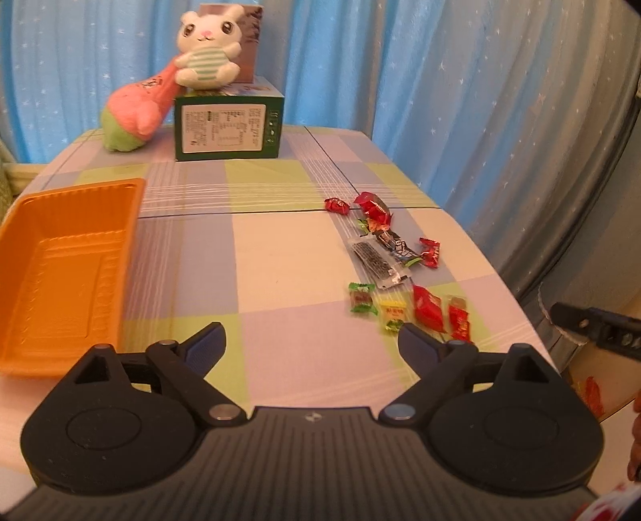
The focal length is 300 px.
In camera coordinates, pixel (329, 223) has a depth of 44.5 centimetres.
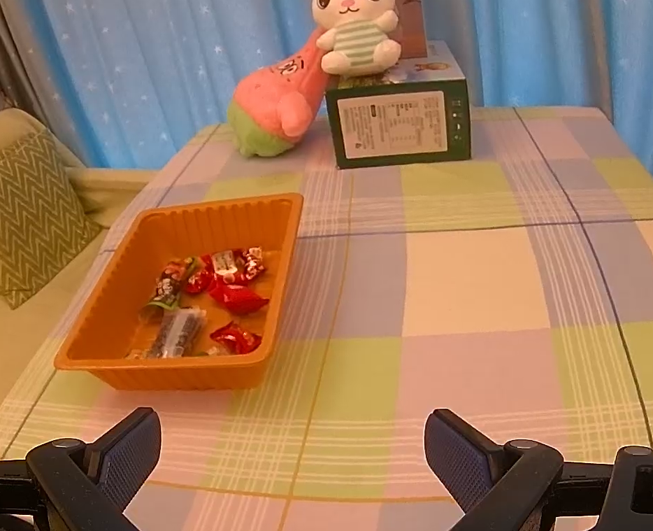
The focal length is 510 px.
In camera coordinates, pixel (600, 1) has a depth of 74.5 centimetres.
